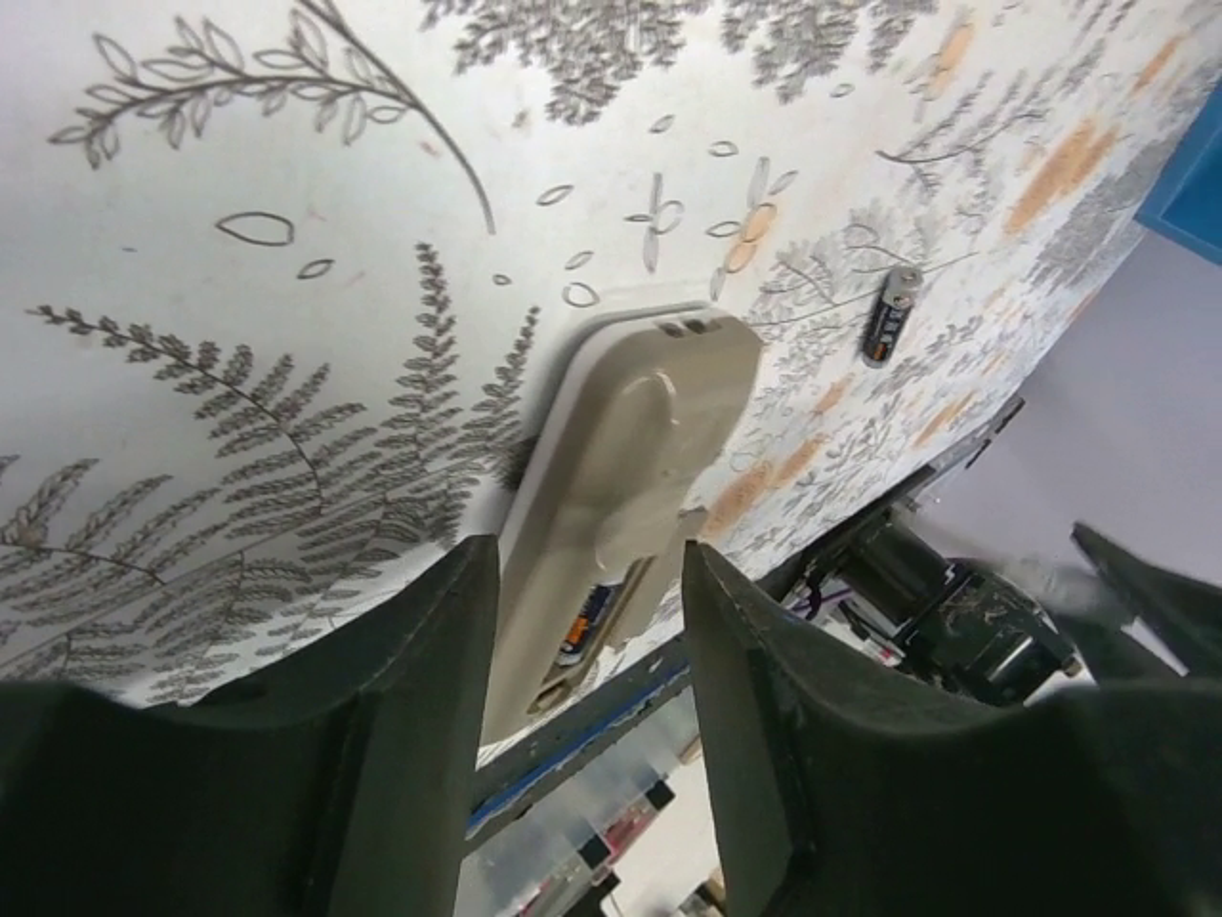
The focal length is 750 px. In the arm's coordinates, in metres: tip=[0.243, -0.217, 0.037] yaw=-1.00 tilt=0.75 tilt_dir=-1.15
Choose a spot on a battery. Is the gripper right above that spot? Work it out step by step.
Battery: pixel (898, 297)
Spot straight below the gripper: (564, 531)
Offset right in the picture ≈ 0.150 m
Offset up in the picture ≈ -0.037 m, ignoring height (the point only appears above the landing spot because of the viewpoint)
Picture right, in the arm's axes = (cos(yaw), sin(yaw)) = (cos(-1.00), sin(-1.00)) = (0.540, -0.841)
Picture up, in the arm's axes = (-sin(yaw), cos(yaw)) = (0.841, 0.540)
Move = offset right · picture right + offset up · picture up = 0.150 · (0.540, -0.841) + (-0.037) · (0.841, 0.540) = (0.050, -0.146) m
Target = tip + move = (0.243, -0.217) + (0.050, -0.146) = (0.293, -0.363) m
Distance to move = √(0.050² + (-0.146)²) = 0.154 m
Lined up (within 0.02 m)? 0.154 ≥ 0.02, so no
